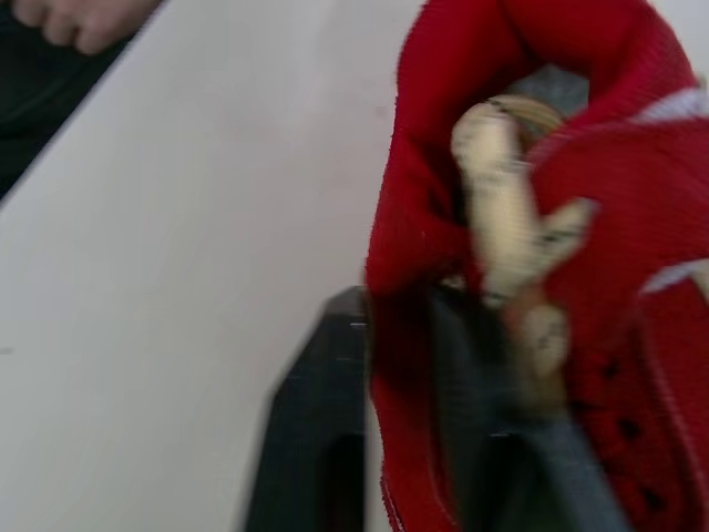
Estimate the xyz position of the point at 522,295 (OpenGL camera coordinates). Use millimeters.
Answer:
(26, -5, -71)

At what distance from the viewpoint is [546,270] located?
69 millimetres

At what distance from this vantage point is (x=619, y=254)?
64 mm

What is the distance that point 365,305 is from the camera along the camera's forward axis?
0.278 ft

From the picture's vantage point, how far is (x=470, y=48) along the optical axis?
8.7 centimetres

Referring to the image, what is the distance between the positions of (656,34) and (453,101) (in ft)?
0.114

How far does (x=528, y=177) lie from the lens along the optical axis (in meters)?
0.072

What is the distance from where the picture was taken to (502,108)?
0.080 metres

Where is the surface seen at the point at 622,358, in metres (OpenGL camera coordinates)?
(0.039, -0.014, -0.065)

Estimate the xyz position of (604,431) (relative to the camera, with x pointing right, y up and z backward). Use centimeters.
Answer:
(3.7, -2.5, -6.6)

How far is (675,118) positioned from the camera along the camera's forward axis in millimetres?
66

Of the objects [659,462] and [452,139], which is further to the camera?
[452,139]

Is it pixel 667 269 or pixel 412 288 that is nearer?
pixel 667 269

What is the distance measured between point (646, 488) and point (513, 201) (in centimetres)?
4.6

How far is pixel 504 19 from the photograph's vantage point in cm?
8.4

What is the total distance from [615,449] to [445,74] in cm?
7.3

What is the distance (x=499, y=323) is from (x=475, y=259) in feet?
0.043

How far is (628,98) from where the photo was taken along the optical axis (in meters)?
0.067

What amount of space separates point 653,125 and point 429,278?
0.146 feet
